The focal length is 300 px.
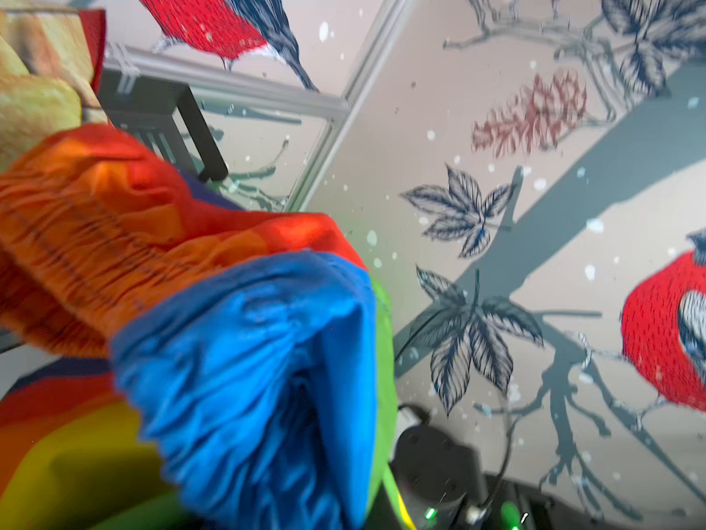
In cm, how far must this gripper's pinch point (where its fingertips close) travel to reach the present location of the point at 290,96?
52.1

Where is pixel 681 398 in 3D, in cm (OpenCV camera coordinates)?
(53.9, 20.4, 53.1)

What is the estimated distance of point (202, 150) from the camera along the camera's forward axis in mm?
346

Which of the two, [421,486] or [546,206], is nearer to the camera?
[421,486]

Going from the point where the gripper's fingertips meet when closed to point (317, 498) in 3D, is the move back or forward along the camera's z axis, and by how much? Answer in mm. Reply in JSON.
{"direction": "back", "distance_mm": 31}

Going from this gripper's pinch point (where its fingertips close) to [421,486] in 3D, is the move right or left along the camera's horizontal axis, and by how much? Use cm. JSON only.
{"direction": "right", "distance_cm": 5.8}

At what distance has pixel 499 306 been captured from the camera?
0.631 metres

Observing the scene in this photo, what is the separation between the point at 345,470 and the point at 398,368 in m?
0.789

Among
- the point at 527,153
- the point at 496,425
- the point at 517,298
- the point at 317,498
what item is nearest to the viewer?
the point at 317,498

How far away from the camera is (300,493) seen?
63 mm

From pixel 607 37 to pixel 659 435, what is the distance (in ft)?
2.030

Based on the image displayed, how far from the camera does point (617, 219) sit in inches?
19.51

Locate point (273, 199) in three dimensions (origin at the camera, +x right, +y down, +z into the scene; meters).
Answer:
(-0.208, -0.160, 0.760)

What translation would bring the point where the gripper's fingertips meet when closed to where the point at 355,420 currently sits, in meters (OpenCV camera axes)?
(0.007, -0.016, -0.027)

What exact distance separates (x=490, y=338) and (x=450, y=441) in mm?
454

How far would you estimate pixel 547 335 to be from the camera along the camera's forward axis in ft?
1.976

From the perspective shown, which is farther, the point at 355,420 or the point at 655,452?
the point at 655,452

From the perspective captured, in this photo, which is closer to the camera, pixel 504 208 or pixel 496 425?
pixel 504 208

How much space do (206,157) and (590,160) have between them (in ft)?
1.862

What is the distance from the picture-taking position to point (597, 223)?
510 mm

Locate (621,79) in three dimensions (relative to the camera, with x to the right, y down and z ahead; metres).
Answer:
(0.382, -0.248, 0.447)

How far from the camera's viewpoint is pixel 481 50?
20.46 inches

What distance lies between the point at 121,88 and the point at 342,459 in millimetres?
388

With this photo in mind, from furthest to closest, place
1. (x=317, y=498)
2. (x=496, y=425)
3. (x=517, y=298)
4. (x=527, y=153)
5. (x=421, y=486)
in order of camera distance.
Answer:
(x=496, y=425) > (x=517, y=298) > (x=527, y=153) > (x=421, y=486) > (x=317, y=498)

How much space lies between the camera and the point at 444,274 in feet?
2.197

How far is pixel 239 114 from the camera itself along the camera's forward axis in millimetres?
498

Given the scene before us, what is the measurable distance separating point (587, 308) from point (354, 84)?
60.2cm
